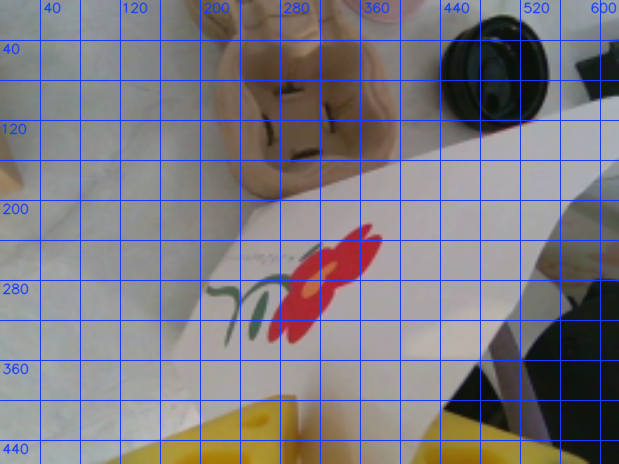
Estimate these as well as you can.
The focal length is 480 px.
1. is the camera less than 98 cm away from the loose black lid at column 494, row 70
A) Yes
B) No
A)
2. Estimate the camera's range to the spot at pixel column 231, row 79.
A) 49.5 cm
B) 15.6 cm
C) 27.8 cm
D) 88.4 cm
C)
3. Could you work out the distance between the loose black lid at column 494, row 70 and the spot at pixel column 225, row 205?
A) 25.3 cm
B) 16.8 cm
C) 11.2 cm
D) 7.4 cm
A)
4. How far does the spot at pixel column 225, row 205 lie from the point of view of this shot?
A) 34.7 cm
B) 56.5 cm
A)
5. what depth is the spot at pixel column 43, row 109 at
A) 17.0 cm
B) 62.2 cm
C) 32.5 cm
C)
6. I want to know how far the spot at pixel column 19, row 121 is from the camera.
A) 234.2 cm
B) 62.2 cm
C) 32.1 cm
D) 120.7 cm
C)
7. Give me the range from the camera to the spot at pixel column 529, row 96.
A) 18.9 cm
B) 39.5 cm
B)
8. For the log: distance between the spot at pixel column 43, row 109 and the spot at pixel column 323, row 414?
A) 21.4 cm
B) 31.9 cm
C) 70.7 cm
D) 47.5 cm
B)
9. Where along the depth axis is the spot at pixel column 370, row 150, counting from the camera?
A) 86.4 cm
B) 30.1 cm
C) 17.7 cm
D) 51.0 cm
B)
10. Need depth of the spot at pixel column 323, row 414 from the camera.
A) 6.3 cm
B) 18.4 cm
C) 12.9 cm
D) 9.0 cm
D)
